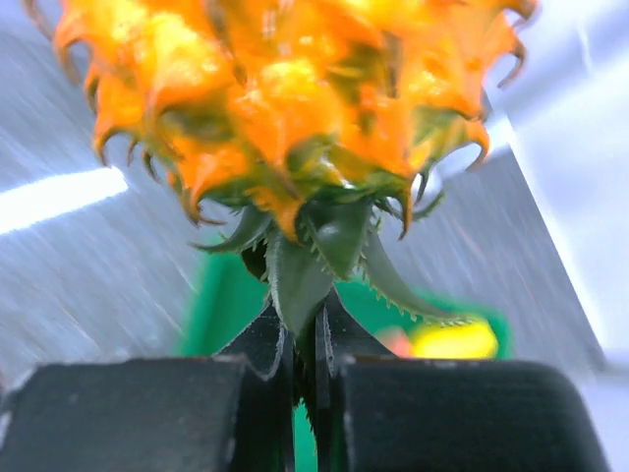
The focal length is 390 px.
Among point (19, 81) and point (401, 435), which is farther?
point (19, 81)

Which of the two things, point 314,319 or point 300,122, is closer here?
point 300,122

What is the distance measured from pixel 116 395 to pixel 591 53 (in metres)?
0.626

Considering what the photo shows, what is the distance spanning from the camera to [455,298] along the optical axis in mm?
519

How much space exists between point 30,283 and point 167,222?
136 mm

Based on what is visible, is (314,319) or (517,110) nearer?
(314,319)

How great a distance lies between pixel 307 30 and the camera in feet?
0.236

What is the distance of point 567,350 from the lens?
57.4 centimetres

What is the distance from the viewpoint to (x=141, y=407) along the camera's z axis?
3.2cm

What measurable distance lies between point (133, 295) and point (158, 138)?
35.0 centimetres

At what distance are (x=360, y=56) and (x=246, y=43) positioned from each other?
0.022m

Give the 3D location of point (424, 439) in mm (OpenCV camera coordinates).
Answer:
(9, 16, 30)

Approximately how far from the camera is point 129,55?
7.6 centimetres

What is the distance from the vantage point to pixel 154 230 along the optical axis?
0.404m

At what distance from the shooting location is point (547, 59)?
52.1cm

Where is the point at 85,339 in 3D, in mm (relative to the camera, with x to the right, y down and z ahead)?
(-218, 99, 366)

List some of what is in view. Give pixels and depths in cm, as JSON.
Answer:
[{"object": "pineapple", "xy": [295, 99], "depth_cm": 7.2}]

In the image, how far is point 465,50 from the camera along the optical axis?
0.260 ft
